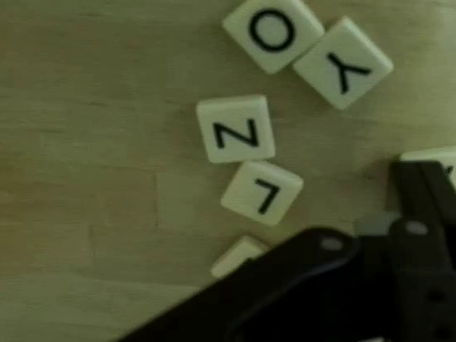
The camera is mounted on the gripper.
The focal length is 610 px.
Q1. Compute the depth of the tile at x=344, y=66 in camera coordinates. [cm] Answer in JSON.
A1. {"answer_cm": 15.4}

Q2. Planning a pinch grasp: is the tile at x=344, y=66 narrower than the 0.8 cm finger gap? Answer in JSON.
A2. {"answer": false}

